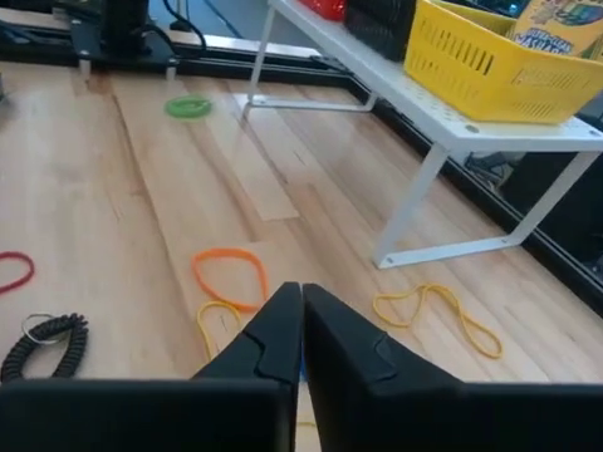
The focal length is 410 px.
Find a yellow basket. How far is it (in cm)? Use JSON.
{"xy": [506, 82], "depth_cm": 28.0}
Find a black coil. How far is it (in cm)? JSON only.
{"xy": [72, 324], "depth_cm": 24.2}
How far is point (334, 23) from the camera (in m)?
0.435
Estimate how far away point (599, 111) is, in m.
2.557
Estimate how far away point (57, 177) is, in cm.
34.6
